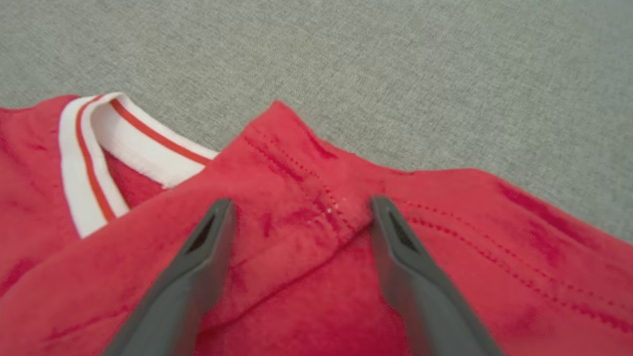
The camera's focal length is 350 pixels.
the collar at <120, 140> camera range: 5 inches
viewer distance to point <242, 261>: 4 inches
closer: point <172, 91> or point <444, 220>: point <444, 220>
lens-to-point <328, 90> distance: 6 inches
